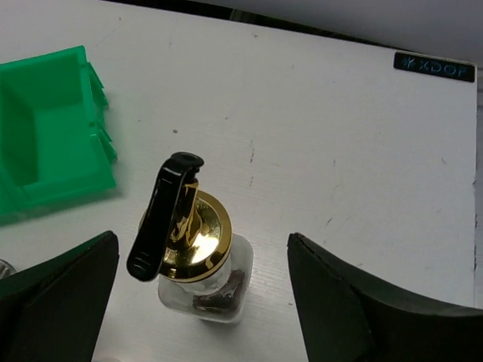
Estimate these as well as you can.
**Question:** Estimate the left/right move needed to align the gripper with the green three-compartment plastic tray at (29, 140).
**Answer:** Left: 24.7cm

**Question:** With 41cm more along my pointing direction, would I still be short of the green three-compartment plastic tray?
**Answer:** No

